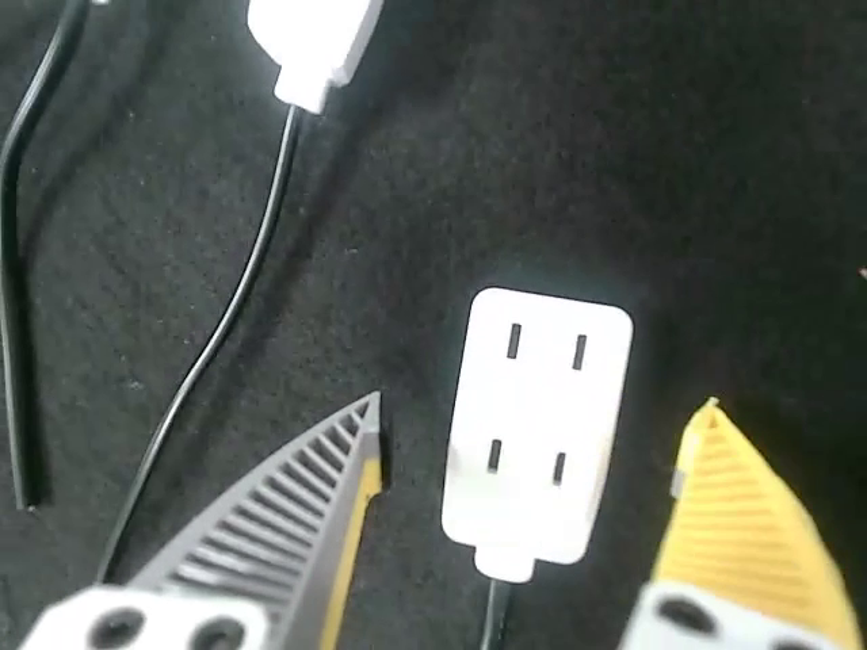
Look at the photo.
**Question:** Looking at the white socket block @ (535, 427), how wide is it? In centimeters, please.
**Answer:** 3.0 cm.

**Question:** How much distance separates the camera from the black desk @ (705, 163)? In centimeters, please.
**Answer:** 12.4 cm.

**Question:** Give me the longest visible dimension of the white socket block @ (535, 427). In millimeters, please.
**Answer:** 56 mm.

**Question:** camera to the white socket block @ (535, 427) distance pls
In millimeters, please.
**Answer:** 115 mm.

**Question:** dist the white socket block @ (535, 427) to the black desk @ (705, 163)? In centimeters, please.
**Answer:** 6.3 cm.

